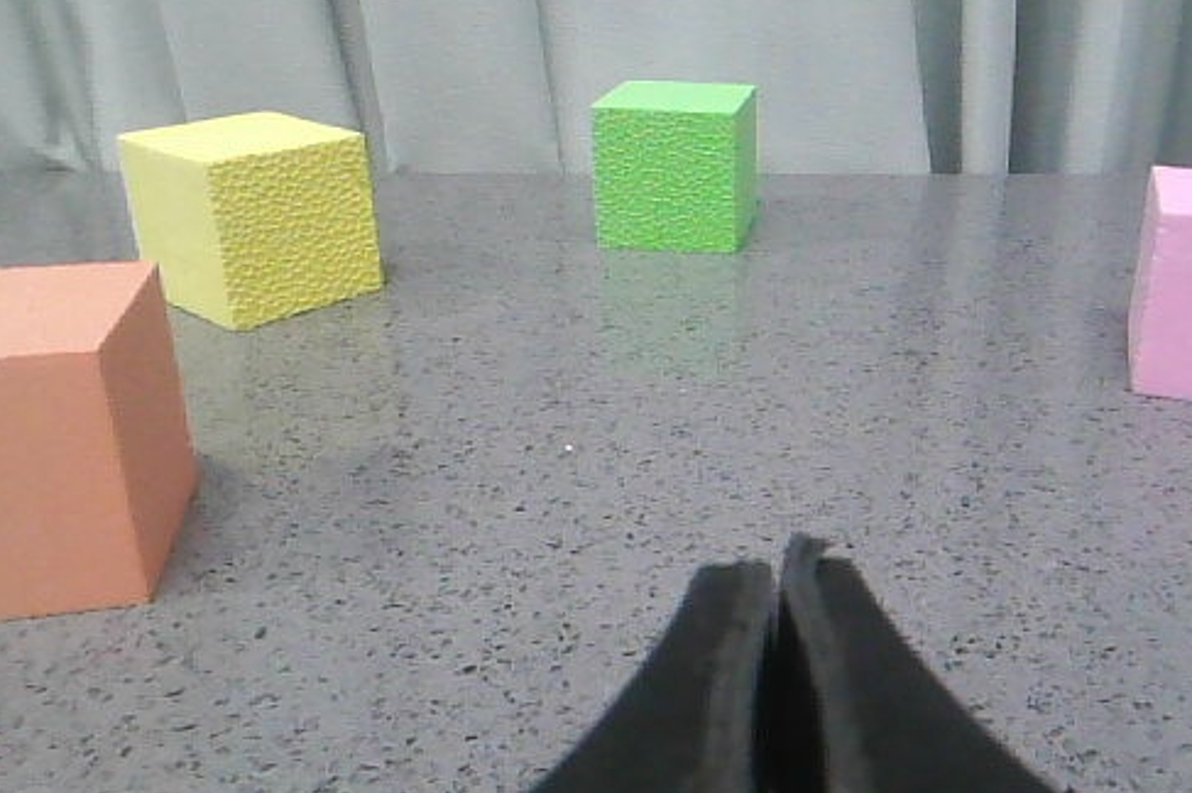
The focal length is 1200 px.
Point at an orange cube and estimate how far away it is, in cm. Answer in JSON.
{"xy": [89, 427], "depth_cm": 24.9}
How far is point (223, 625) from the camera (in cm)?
26.1
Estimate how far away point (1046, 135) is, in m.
0.66
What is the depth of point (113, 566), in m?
0.26
